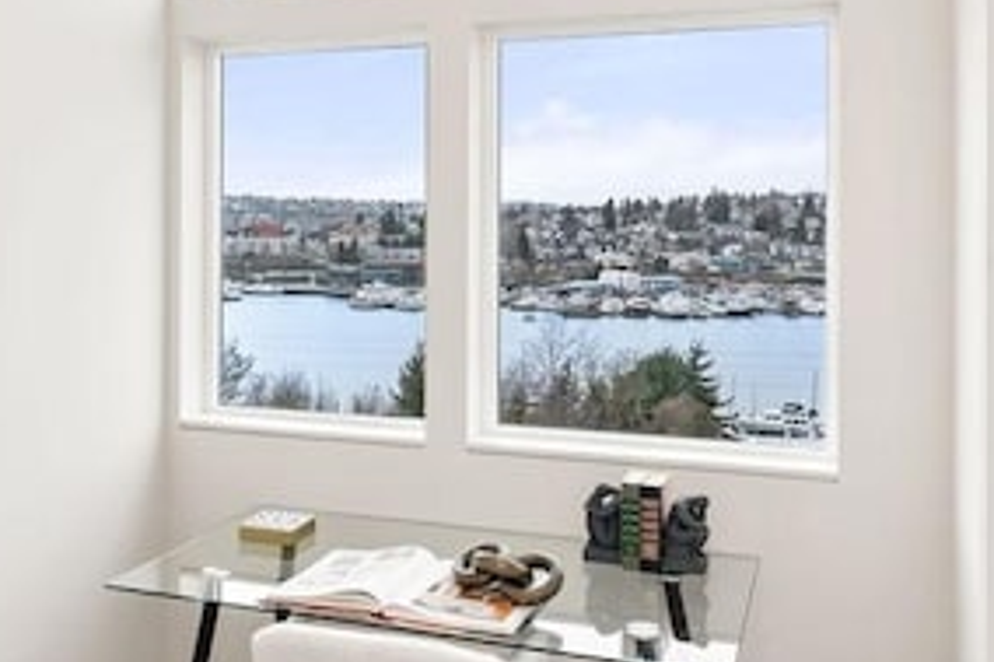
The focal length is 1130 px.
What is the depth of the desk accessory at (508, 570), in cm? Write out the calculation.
Endpoints: (454, 566), (562, 586)
Physical span: about 21.3 cm
Apparent span = sqrt((562 - 454)^2 + (586 - 566)^2) = 110 px
Depth = focal length * physical span / apparent span = 1130 * 21.3 / 110 = 218.8 cm
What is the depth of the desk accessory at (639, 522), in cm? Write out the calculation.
Endpoints: (585, 527), (710, 528)
Physical span: about 26.6 cm
Apparent span = sqrt((710 - 585)^2 + (528 - 527)^2) = 125 px
Depth = focal length * physical span / apparent span = 1130 * 26.6 / 125 = 240.5 cm
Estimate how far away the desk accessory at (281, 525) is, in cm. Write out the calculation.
Endpoints: (238, 523), (316, 532)
Physical span: about 17.9 cm
Apparent span = sqrt((316 - 238)^2 + (532 - 523)^2) = 79 px
Depth = focal length * physical span / apparent span = 1130 * 17.9 / 79 = 256.0 cm
